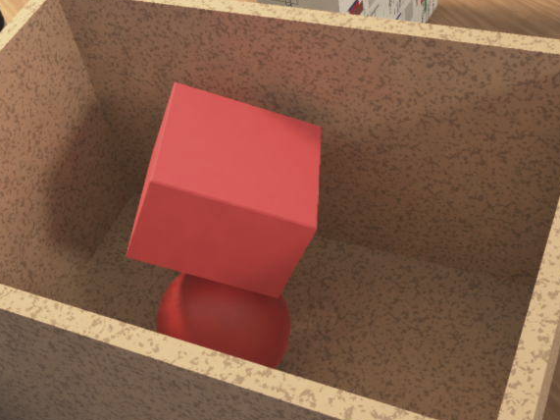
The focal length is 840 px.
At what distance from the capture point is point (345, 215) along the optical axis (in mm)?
505

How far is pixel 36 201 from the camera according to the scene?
479 millimetres

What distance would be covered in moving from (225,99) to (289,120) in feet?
0.12

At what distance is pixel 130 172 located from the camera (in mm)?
562

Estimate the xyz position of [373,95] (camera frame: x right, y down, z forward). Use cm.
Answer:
(4.7, -5.7, 42.3)

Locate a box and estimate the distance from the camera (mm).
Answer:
(229, 192), 386 mm

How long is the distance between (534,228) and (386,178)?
8.1 centimetres

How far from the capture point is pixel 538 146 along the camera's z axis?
1.335ft

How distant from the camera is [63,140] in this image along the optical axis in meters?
0.49

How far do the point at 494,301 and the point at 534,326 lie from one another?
8.23 inches

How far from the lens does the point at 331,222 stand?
1.691ft

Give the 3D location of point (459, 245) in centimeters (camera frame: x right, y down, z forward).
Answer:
(10.2, 2.0, 48.5)

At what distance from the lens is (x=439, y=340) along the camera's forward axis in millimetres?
472

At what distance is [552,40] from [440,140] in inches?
3.10

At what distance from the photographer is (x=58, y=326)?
0.30m
